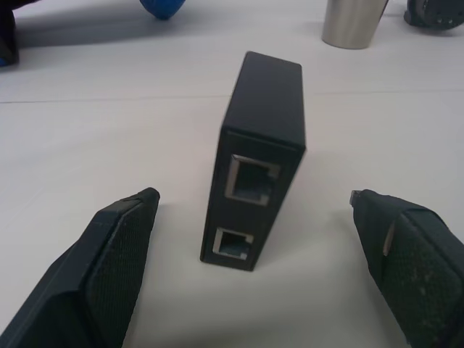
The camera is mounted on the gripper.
Prompt: will need to grip the small black box, how wide is it
Use cm.
Response: My estimate is 1.9 cm.

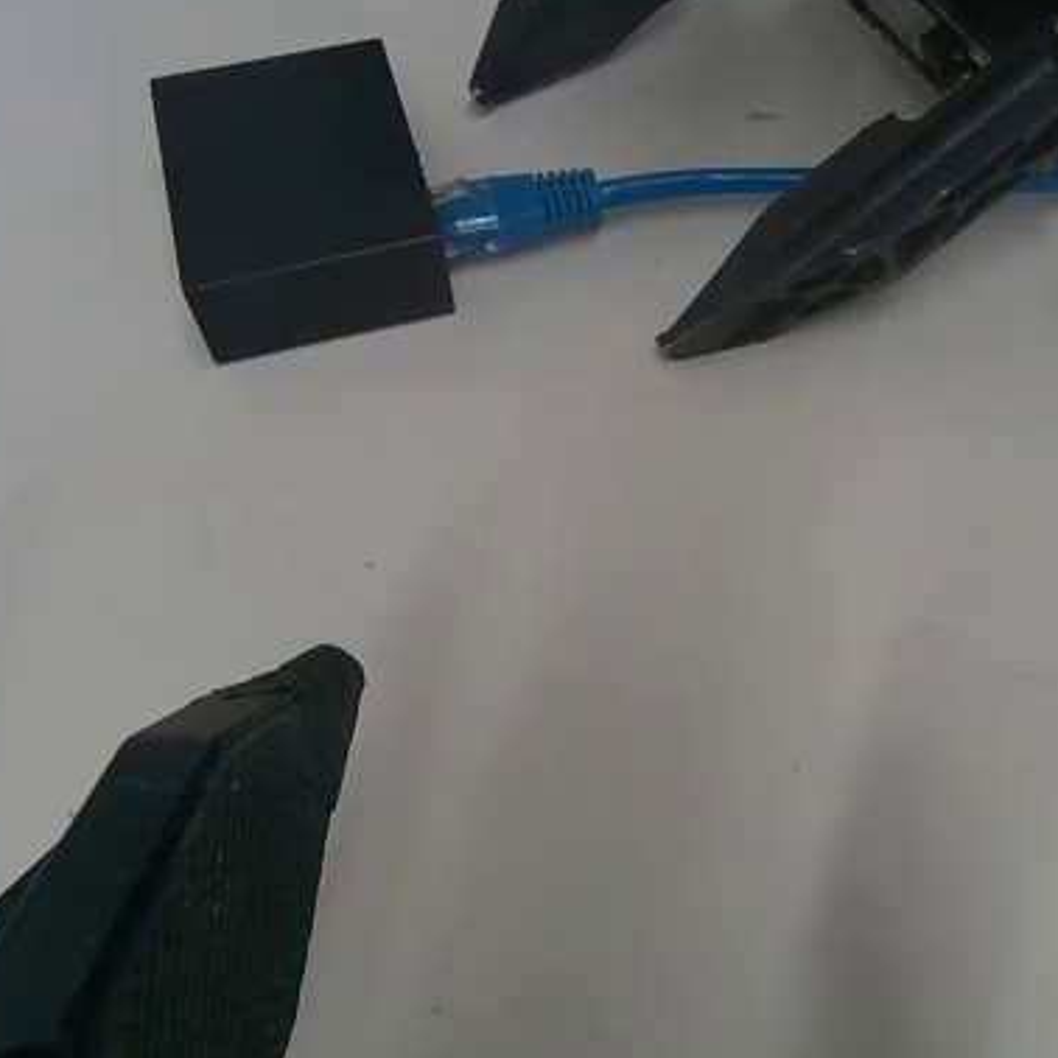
Prompt: will need to grip the box, how wide is it
Use cm.
Response: My estimate is 4.4 cm.

